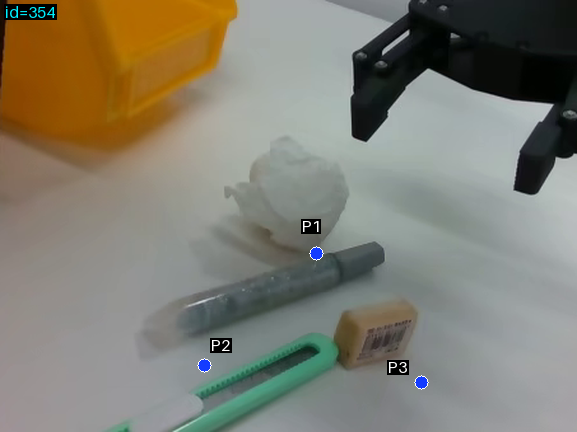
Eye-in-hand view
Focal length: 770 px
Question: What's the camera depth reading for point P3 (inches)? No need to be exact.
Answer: 13

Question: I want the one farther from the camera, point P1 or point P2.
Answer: point P1

